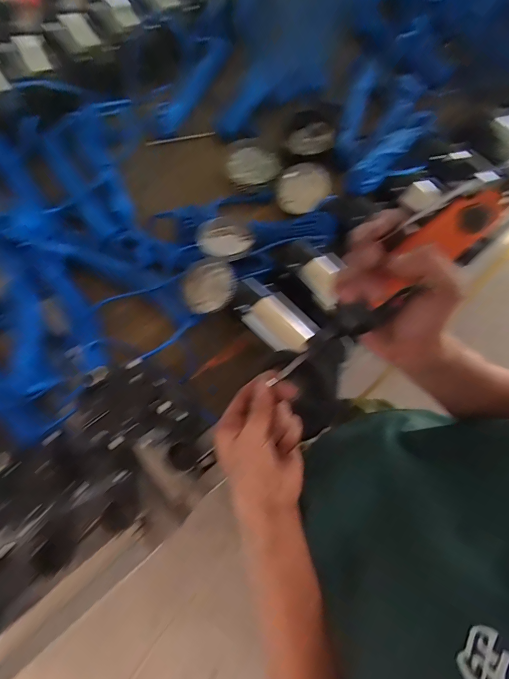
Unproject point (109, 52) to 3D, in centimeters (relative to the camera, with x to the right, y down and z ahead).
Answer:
(-38.5, -75.9, 90.9)

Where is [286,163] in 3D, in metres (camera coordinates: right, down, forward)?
(0.081, -0.437, 0.855)

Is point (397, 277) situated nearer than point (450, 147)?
Yes

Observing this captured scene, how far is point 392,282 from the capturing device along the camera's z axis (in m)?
0.26

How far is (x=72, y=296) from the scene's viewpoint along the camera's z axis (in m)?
0.72

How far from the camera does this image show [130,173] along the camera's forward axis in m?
1.05

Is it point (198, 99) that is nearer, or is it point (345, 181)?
point (345, 181)

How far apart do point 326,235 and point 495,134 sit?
0.60 metres

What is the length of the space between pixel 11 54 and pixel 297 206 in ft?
2.56

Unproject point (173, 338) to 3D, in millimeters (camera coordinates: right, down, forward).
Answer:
(-160, -1, 680)

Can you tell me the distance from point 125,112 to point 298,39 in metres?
0.51

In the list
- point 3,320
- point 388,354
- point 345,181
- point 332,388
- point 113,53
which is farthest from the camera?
point 113,53

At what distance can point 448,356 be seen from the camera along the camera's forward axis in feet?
0.99

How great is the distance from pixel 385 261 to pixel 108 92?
1031 mm

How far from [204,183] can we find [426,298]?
91.0 centimetres

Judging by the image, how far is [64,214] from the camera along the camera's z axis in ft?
2.31

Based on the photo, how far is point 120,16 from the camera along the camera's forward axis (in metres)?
0.91

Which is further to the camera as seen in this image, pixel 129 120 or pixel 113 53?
pixel 113 53

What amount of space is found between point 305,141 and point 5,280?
0.77m

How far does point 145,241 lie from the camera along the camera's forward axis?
737mm

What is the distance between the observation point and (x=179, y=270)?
28.11 inches

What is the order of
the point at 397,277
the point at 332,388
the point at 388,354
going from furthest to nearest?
the point at 332,388 > the point at 388,354 > the point at 397,277

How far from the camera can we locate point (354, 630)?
0.888 ft
